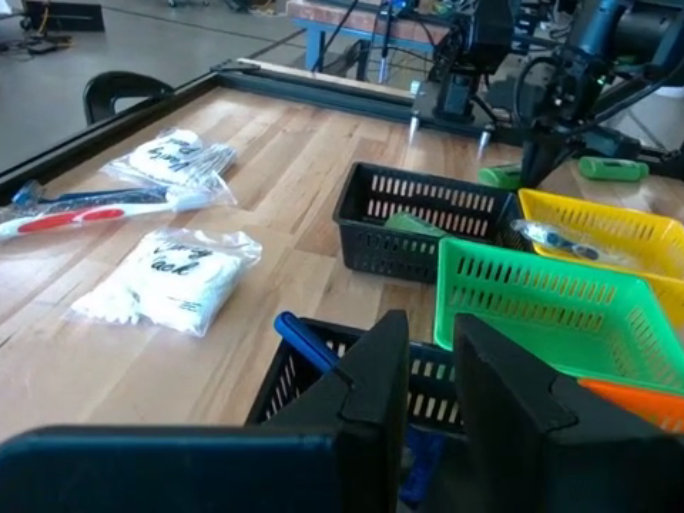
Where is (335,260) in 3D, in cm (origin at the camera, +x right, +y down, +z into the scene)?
(-0.4, 0.3, 39.0)

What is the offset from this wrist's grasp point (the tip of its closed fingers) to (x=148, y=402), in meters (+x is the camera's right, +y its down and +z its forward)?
(-0.128, 0.061, 0.159)

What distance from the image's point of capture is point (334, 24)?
1517mm

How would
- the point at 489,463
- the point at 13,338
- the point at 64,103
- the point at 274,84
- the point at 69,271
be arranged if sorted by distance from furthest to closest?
the point at 64,103 → the point at 274,84 → the point at 69,271 → the point at 13,338 → the point at 489,463

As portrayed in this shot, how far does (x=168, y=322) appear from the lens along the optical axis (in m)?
0.30

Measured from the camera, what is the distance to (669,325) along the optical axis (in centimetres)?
26.6

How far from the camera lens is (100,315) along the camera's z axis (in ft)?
1.02

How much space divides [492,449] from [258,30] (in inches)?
176.32

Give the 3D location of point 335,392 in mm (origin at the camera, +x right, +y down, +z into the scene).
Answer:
(-1, 20, 68)

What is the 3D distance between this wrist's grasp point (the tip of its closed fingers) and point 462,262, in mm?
234

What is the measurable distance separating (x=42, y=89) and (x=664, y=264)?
3.17m

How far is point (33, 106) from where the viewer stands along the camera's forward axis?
2532mm

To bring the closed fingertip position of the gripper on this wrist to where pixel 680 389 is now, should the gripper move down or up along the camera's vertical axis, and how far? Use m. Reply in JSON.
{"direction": "down", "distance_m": 0.052}

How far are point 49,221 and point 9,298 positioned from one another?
3.10 inches

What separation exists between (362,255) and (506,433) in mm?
296

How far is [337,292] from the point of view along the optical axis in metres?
0.35

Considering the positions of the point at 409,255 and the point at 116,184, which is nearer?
the point at 409,255

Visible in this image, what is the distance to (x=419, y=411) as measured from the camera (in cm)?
24.8

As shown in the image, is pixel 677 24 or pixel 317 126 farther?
pixel 317 126

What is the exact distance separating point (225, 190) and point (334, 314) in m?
0.18

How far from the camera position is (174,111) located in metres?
0.62

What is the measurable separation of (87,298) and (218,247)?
93 millimetres

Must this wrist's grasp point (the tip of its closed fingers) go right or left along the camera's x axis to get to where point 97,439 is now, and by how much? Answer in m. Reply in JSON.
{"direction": "left", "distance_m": 0.040}

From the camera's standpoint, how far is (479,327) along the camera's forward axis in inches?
3.69

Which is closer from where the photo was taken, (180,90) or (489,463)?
(489,463)

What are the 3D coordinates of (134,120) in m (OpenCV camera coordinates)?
(-0.234, -0.155, 0.553)

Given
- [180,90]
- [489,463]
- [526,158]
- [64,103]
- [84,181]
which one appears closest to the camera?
[489,463]
